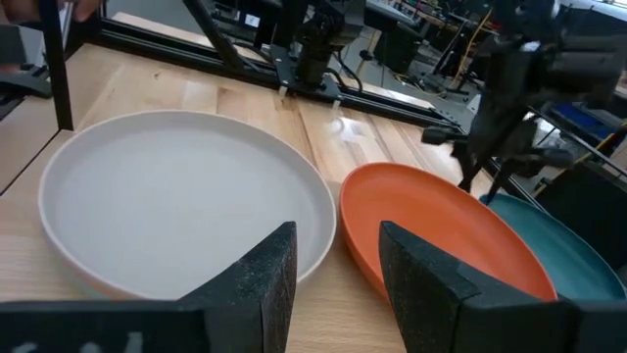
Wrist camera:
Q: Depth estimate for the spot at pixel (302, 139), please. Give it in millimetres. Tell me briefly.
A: Approximately 460 mm.
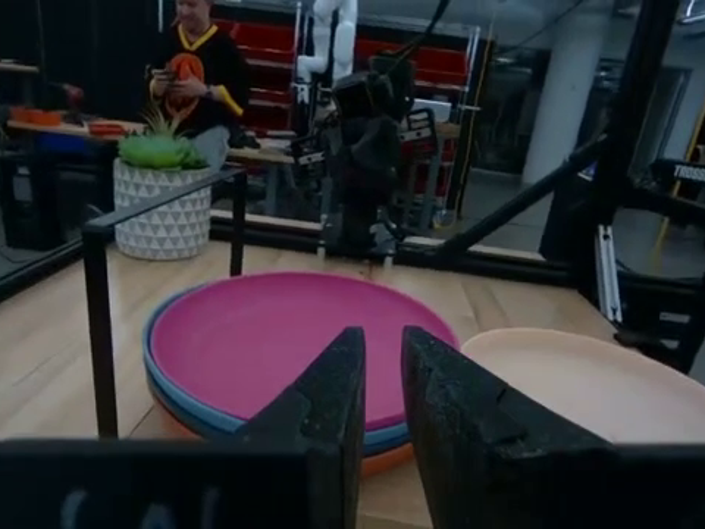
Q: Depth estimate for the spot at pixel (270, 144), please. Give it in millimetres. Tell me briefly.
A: Approximately 2853 mm.
